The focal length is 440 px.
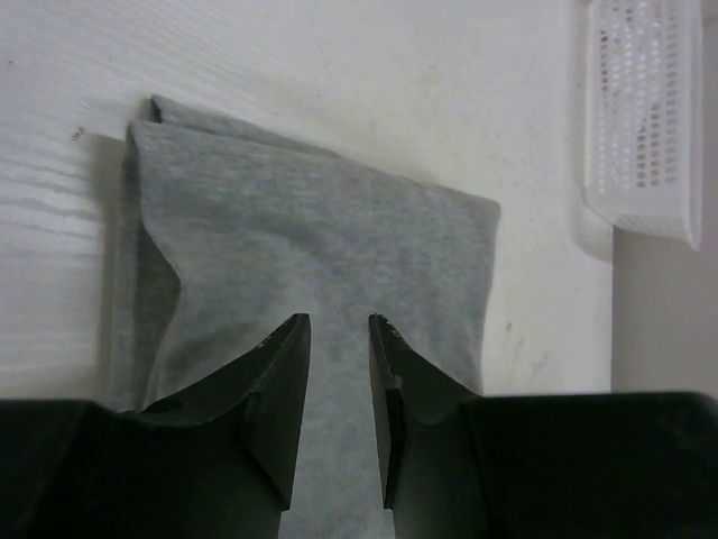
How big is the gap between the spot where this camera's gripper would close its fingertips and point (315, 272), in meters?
0.037

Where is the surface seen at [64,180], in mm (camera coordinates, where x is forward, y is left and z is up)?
(131, 87, 29)

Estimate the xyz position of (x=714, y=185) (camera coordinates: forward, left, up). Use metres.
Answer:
(0.632, -0.531, 0.131)

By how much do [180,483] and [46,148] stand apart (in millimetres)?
121

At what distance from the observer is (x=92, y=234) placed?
5.40 inches

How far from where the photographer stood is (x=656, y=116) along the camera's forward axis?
480 millimetres

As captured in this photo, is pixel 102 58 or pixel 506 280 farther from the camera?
pixel 506 280

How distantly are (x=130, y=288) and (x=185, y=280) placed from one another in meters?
0.017

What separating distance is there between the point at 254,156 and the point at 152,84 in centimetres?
4.3

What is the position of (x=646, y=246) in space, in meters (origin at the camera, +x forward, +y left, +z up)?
(0.673, -0.460, 0.045)

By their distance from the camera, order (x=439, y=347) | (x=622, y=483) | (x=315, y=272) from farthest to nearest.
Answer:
(x=439, y=347) → (x=315, y=272) → (x=622, y=483)

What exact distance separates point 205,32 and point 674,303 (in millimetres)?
735

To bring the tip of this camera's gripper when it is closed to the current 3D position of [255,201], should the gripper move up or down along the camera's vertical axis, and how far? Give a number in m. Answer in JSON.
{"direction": "up", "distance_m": 0.043}

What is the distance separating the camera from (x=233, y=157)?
148 mm

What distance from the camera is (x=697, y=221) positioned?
24.71 inches

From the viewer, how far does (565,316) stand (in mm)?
490

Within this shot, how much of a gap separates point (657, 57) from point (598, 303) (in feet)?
0.996

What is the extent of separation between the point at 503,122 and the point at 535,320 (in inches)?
7.37

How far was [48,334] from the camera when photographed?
0.129 meters

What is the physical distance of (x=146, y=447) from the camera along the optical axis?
43mm

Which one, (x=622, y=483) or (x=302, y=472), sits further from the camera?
(x=302, y=472)

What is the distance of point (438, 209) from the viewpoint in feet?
0.708

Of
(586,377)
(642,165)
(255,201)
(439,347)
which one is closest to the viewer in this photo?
(255,201)

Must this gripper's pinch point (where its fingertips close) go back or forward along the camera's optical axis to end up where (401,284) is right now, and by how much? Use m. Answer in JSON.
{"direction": "forward", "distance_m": 0.058}

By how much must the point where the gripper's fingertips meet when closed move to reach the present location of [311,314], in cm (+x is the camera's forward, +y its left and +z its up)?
(3.2, 1.2, 0.0)

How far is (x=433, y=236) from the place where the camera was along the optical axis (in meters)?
0.218

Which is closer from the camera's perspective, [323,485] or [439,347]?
[323,485]
